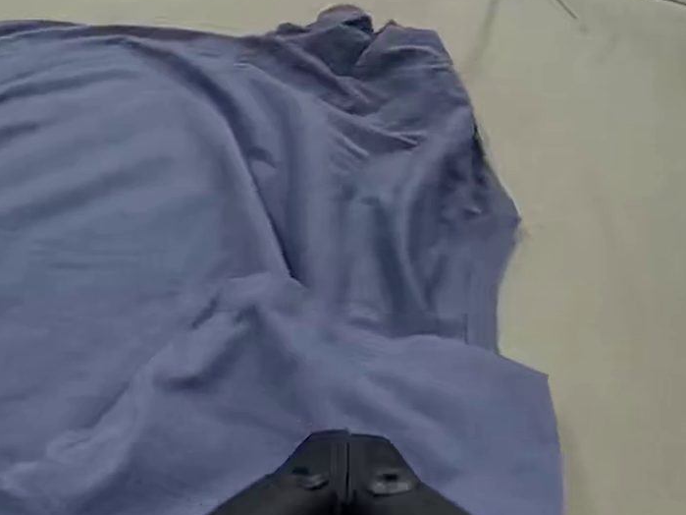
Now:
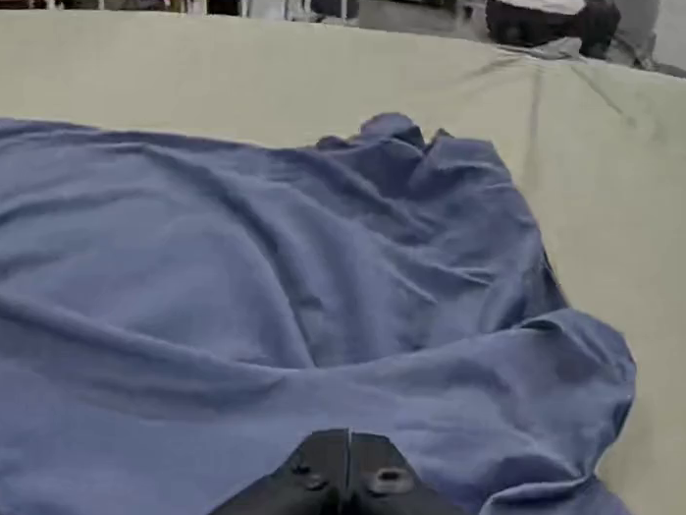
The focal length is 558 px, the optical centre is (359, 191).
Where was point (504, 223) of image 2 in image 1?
[439, 98]
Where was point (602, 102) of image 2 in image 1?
[560, 11]
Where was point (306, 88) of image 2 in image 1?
out of view
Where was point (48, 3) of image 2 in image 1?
out of view
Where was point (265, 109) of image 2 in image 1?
[234, 6]
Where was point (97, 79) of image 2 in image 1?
out of view
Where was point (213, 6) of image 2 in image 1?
out of view
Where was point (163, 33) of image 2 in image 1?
out of view
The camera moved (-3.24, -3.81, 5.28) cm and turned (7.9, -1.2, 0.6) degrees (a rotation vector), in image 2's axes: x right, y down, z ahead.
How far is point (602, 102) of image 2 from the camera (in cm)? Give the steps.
Same point in image 1: (560, 11)
Lens distortion: too large to triangulate
Depth ≈ 76.0 cm
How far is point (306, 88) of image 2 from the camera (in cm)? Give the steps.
Same point in image 1: out of view, so can't triangulate
Depth ≈ 66.0 cm
